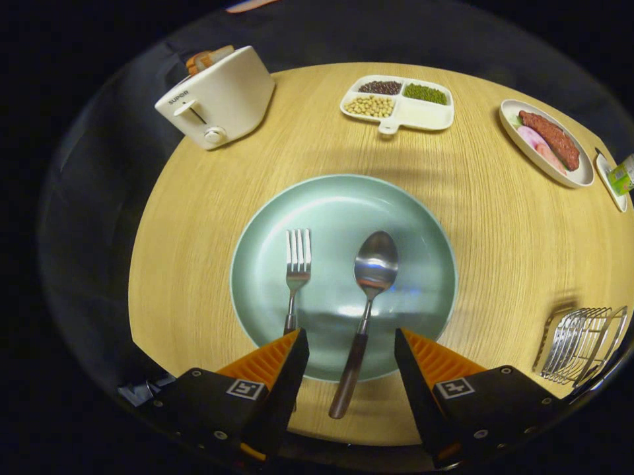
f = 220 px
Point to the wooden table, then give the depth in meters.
(x=506, y=264), 0.158m
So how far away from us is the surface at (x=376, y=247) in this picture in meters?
0.182m.
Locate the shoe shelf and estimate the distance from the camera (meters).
Not in this picture.
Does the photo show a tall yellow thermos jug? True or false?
False.
